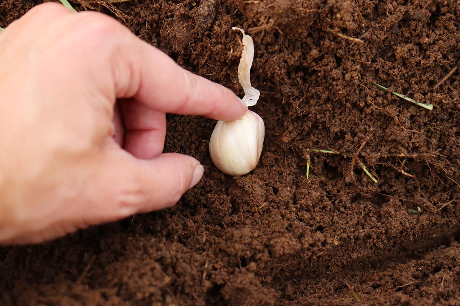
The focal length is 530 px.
Prompt: Roughly how far is the green grass blade at 404,97 from the dried garlic stem at 246,69 in the actual scene? Measure in cm.
Response: 7.8 cm

Prompt: For this image, determine the depth of the dried garlic stem at 246,69. Measure in cm.
Response: 25.5 cm

Prompt: depth from camera for the green grass blade at 404,97
Measure in cm.
Response: 25.6 cm

Prompt: What is the longest measurement of the green grass blade at 404,97? Measure in cm.
Response: 3.2 cm

